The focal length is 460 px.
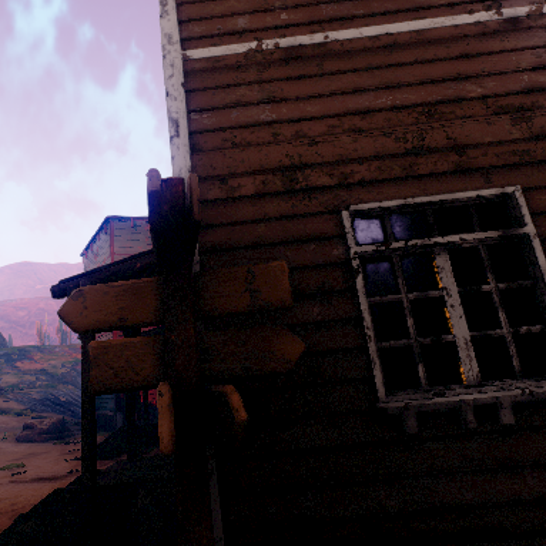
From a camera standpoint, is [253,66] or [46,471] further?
[46,471]

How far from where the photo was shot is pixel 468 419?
3.44m

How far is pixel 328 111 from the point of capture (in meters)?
3.91

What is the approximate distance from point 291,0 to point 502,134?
2237 mm

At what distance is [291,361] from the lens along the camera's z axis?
104 inches

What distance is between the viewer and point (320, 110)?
3.91 meters

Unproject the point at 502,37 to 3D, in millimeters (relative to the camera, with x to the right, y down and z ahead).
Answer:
(2032, -2119, 4135)

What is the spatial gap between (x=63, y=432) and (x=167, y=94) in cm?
2445

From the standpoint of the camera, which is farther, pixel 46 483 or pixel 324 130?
pixel 46 483

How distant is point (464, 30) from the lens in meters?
4.12

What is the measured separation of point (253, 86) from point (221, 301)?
230 centimetres

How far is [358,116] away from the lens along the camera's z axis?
155 inches

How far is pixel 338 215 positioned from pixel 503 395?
167 centimetres

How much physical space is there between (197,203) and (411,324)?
214 centimetres

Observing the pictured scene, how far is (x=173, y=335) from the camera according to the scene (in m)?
2.41

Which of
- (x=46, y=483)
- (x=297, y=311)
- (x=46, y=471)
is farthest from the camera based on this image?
(x=46, y=471)

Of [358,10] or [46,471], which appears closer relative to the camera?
[358,10]

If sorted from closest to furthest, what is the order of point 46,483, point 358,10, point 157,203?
point 157,203
point 358,10
point 46,483

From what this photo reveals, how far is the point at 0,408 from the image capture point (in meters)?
32.2

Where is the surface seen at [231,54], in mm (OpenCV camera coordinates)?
(-386, -2017, 3994)

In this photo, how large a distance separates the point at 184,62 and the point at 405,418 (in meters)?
3.44

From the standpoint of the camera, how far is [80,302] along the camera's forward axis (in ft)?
8.54

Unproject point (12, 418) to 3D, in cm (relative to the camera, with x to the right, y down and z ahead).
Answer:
(-1715, 944, 2928)
